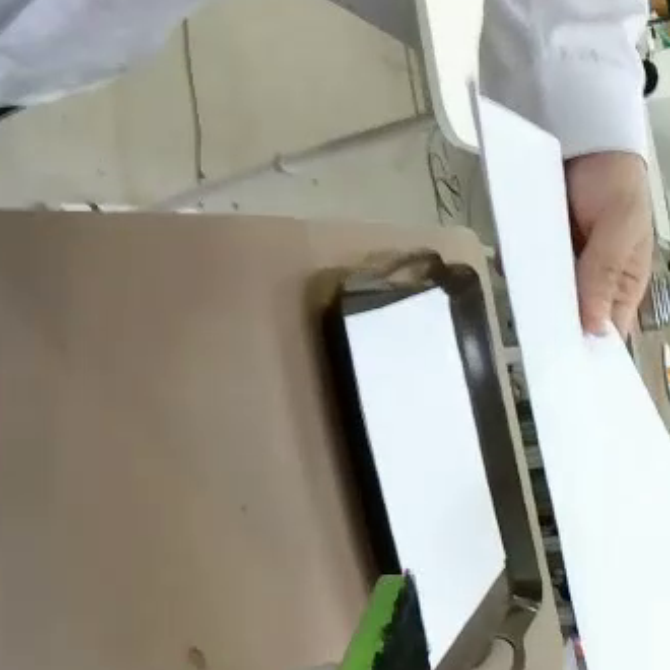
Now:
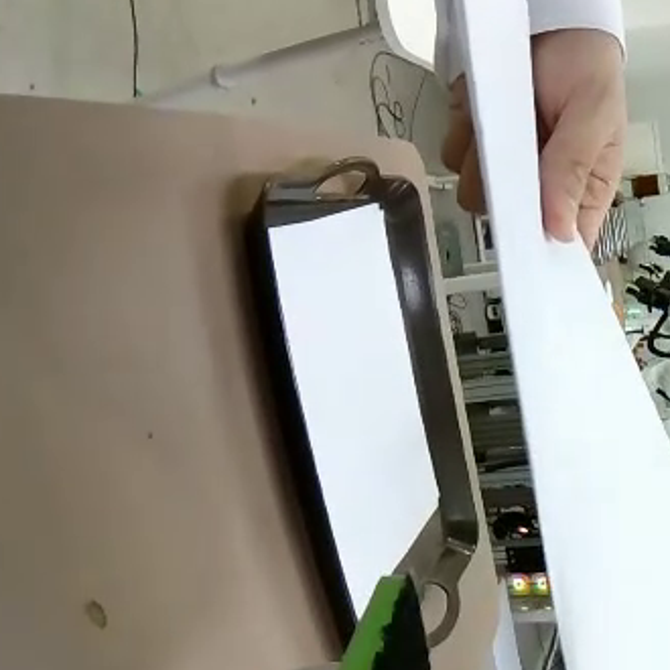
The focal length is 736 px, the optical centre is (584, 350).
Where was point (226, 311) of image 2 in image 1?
[308, 393]
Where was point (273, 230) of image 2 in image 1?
[349, 318]
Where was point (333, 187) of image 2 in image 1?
[402, 277]
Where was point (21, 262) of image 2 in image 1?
[131, 356]
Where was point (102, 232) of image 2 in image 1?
[199, 327]
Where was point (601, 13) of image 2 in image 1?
[626, 134]
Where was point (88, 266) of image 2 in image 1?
[188, 358]
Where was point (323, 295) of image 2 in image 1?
[394, 375]
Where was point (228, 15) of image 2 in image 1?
[286, 97]
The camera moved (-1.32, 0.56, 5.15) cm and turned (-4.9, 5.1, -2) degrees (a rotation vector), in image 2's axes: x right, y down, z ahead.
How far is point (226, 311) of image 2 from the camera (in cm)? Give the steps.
In image 1: (308, 393)
Lens distortion: too large to triangulate
Depth by eye ≈ 41.7 cm
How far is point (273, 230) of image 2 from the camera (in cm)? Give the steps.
In image 1: (349, 318)
Lens distortion: too large to triangulate
Depth by eye ≈ 46.6 cm
